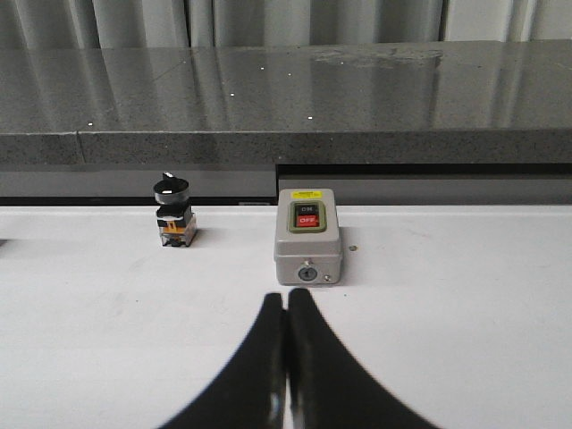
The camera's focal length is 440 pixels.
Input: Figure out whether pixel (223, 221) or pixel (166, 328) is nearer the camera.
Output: pixel (166, 328)
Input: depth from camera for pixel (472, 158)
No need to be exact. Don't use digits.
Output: forty-eight centimetres
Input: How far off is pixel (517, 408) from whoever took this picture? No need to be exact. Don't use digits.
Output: twenty-eight centimetres
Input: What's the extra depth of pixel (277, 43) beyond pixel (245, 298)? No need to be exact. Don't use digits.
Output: sixty-nine centimetres
